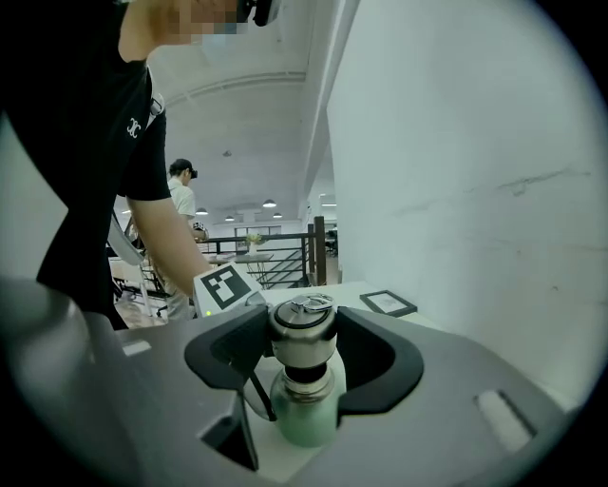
[request] How much further away from here is the surface at [202, 174] than the surface at [336, 172]?
[reply] The surface at [202, 174] is farther by 207.0cm.
[request] Which lies at the greater depth: the surface at [230, 199] or the surface at [218, 124]?
[reply] The surface at [230, 199] is more distant.
[request] How far off is the surface at [373, 193] from whoever took this picture?
[reply] Roughly 53.5cm.
[request] How far is the surface at [336, 172] to the surface at [202, 174]?
[reply] It's about 369.6cm.
[request] Estimate the true distance between the surface at [343, 212] and the surface at [230, 199].
[reply] 429.9cm or so.
[request] I'd like the distance from the camera to the surface at [342, 222].
[reply] Depth: 92.2cm.
